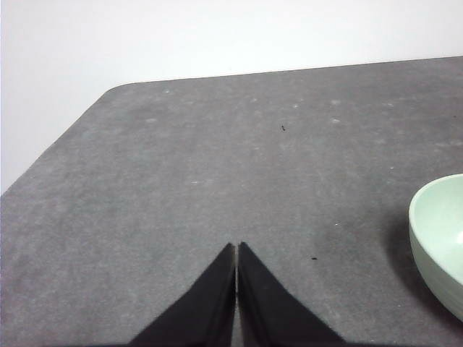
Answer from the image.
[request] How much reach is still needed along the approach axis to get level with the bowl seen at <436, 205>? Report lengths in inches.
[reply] 4.8
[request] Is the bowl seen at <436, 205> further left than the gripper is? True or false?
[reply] false
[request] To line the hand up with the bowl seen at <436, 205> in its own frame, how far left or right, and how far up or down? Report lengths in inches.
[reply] 6.0 to the right, 1.6 down
